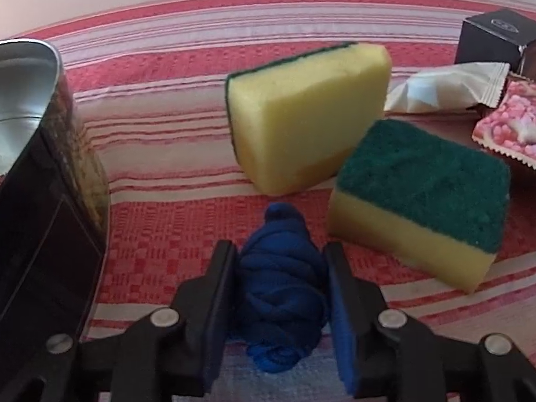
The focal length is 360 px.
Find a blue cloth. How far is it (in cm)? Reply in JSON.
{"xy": [280, 309], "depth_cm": 9.2}
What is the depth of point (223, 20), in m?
0.307
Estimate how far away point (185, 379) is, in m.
0.065
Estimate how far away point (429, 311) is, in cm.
10.7
